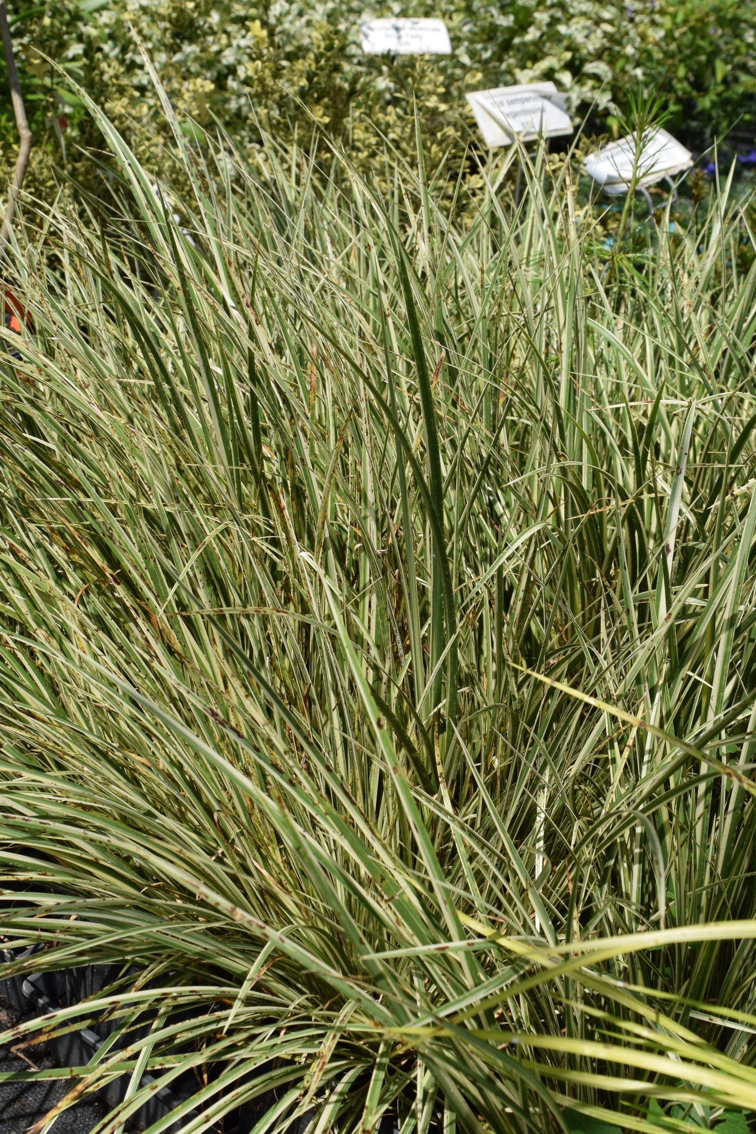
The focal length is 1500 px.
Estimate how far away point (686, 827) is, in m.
0.701
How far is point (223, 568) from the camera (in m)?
0.766
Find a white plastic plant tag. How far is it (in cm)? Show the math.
Pixel: (649, 161)
Edge pixels: (586, 172), (688, 151)
Apparent size = √((688 − 586)² + (172 − 151)²) = 104 px
Actual size ≈ 8.5 cm
Distance = focal length × actual size ÷ apparent size = 1500 × 8.5 ÷ 104 = 122.6 cm
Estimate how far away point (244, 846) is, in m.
0.717
